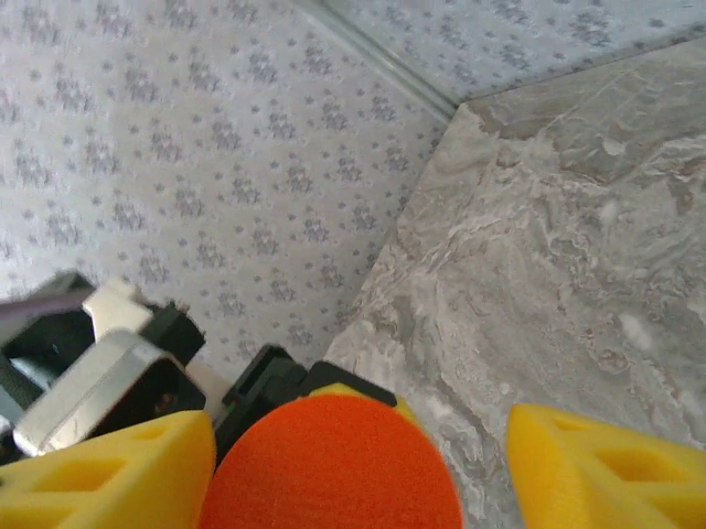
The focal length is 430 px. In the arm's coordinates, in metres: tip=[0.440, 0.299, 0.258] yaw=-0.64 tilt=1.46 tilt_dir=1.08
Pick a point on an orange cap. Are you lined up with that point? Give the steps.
Orange cap: at (332, 462)
Spot straight below the gripper: (359, 427)
Gap right in the image: about -0.001 m
Gap up in the image: about -0.010 m
Image right, in the arm's axes = (cos(yaw), sin(yaw)) = (cos(-0.64), sin(-0.64)) = (0.802, -0.597)
Image up, in the arm's axes = (-sin(yaw), cos(yaw)) = (0.597, 0.802)
Move = gap right * image right + gap up * image up = -0.001 * (0.802, -0.597) + (-0.010) * (0.597, 0.802) = (-0.007, -0.007) m
Target = tip + move = (0.440, 0.299) + (-0.007, -0.007) = (0.433, 0.292) m
Length of the move = sqrt((-0.007)^2 + (-0.007)^2) = 0.010 m
Lined up (within 0.02 m)? 0.010 < 0.02, so yes
